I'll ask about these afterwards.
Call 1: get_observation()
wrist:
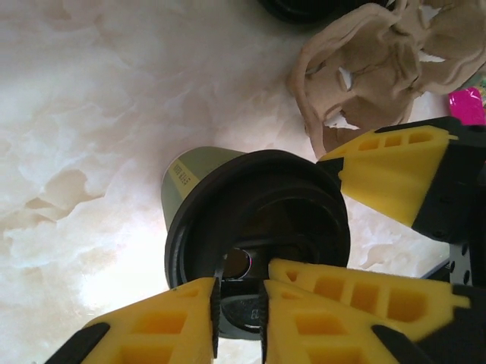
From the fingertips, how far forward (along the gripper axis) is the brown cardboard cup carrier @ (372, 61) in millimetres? 186
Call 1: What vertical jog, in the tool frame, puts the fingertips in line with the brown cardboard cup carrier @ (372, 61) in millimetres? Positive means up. +57
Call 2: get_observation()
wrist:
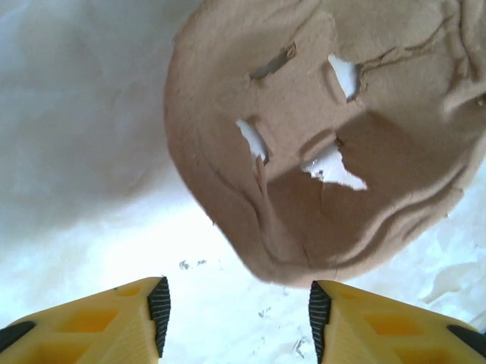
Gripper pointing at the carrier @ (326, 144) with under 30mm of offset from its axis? No
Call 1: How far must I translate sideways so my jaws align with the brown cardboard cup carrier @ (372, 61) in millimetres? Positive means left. -105
